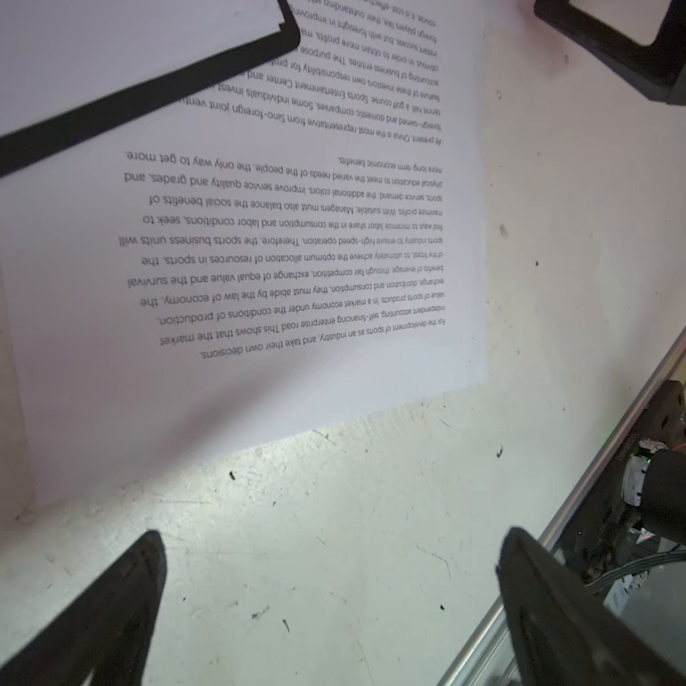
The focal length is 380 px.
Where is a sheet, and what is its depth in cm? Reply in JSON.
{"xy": [243, 253], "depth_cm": 14.5}
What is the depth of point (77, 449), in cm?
12.0
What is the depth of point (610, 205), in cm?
28.3
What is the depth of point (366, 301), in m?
0.17
